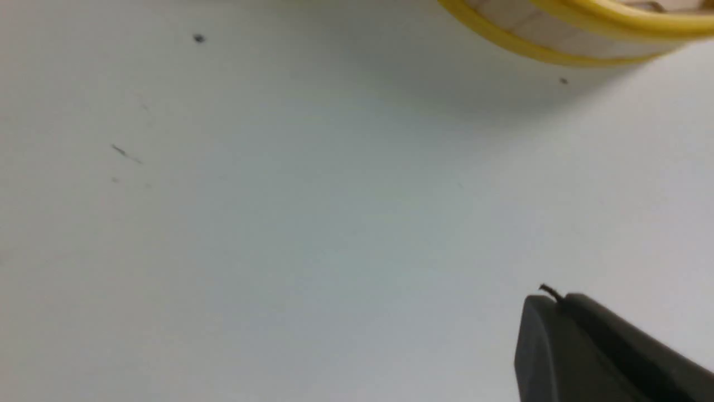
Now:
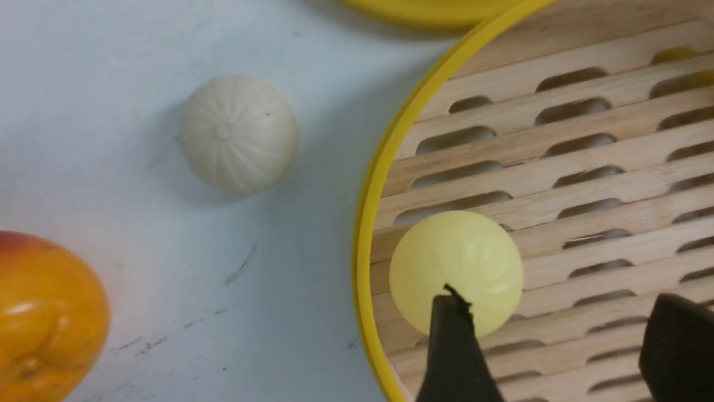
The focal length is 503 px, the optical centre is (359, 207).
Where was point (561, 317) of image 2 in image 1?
out of view
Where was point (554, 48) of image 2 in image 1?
out of view
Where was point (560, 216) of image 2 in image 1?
out of view
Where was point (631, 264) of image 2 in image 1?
out of view
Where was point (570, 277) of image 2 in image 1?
out of view
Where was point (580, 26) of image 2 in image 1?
out of view
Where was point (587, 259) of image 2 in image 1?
out of view
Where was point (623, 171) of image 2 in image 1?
out of view
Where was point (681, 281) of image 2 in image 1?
out of view
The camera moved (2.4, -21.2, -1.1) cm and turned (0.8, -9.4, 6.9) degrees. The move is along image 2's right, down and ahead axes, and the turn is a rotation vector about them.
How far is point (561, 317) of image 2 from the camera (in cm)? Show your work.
In image 1: out of view, so can't triangulate
Estimated depth: about 22.1 cm
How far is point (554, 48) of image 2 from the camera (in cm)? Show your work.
In image 1: out of view, so can't triangulate
Estimated depth: about 20.3 cm
